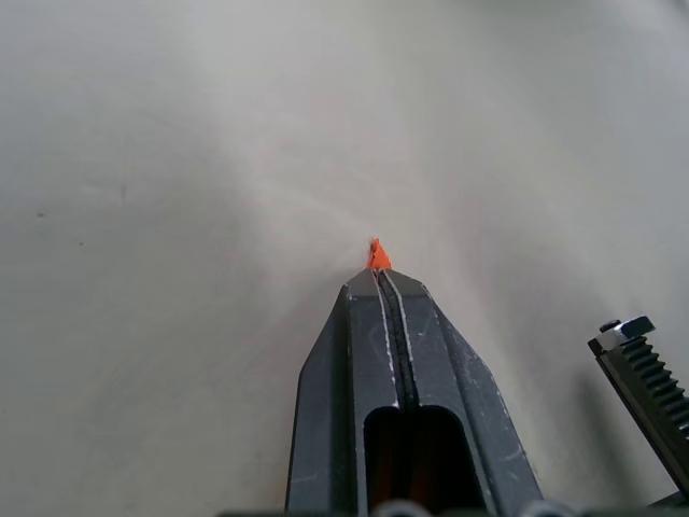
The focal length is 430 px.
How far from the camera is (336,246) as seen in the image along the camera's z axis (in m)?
0.111

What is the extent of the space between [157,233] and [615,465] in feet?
0.441

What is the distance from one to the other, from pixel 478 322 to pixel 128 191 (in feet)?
0.310

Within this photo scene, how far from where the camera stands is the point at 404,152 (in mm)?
131

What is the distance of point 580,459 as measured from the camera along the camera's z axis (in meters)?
0.113

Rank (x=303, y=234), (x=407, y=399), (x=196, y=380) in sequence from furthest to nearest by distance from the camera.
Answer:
1. (x=303, y=234)
2. (x=196, y=380)
3. (x=407, y=399)

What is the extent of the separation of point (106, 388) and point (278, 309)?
0.121 feet

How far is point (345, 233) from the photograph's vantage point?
0.372 feet

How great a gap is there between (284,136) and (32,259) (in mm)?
65

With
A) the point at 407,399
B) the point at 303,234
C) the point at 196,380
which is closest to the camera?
the point at 407,399

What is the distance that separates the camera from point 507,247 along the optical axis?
0.133m

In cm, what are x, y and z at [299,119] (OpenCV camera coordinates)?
(-1.3, -3.9, 11.9)

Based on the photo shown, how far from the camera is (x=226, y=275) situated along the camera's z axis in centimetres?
9.4

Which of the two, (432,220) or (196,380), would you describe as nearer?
(196,380)

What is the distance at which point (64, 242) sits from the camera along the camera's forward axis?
0.083 m

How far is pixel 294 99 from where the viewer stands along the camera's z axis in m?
0.120

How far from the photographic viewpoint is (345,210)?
0.381ft

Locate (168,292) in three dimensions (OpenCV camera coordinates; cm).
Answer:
(-3.7, 0.7, 8.8)

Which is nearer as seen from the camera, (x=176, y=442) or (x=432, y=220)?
(x=176, y=442)

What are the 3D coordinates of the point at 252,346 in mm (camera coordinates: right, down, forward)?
(-20, 19, 91)
